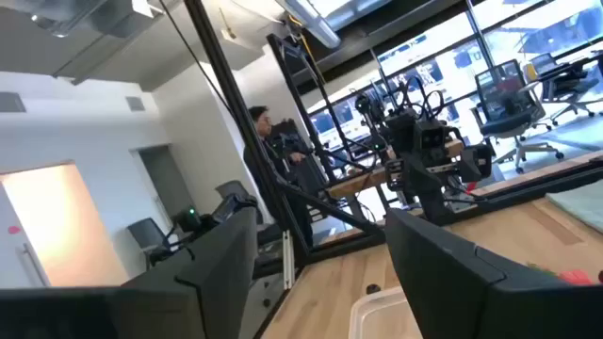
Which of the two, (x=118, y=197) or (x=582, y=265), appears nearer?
(x=582, y=265)

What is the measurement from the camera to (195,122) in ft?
13.31

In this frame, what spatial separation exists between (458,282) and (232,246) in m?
0.05

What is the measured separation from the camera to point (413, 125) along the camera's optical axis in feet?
1.94

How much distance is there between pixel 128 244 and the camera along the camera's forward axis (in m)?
3.23

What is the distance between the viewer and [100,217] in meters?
3.07

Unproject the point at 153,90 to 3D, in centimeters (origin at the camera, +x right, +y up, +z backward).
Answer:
(-203.5, 109.7, -423.3)

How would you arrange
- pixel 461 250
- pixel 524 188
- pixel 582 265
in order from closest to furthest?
pixel 461 250 < pixel 582 265 < pixel 524 188

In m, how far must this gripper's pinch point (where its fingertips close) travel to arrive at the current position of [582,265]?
0.48

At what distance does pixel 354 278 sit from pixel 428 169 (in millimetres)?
271

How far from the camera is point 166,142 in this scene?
4.22 meters

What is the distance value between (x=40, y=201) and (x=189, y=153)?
1718 millimetres

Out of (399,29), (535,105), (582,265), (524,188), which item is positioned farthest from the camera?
(399,29)

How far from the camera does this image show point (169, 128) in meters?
4.17

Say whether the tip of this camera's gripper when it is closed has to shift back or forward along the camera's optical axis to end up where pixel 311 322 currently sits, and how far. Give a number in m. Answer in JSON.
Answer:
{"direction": "forward", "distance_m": 0.435}

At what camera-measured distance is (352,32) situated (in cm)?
407.4

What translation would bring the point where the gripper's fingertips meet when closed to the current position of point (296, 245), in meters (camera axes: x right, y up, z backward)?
(-0.020, -0.186, -0.727)

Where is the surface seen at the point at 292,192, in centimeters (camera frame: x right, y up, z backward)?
(-2.0, -6.0, -81.8)

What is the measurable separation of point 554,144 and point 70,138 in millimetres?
5095

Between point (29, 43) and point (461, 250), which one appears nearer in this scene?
point (461, 250)

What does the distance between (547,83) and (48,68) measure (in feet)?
17.87

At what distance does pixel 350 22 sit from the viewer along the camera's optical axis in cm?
400.9

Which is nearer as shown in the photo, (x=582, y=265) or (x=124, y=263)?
(x=582, y=265)

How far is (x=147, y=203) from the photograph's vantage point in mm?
3612

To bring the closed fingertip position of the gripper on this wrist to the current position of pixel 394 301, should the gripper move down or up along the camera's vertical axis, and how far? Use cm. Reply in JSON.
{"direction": "down", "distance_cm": 19.5}

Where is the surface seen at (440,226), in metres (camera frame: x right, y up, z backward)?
(0.319, -0.128, -0.695)

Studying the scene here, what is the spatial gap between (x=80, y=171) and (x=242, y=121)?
3133 millimetres
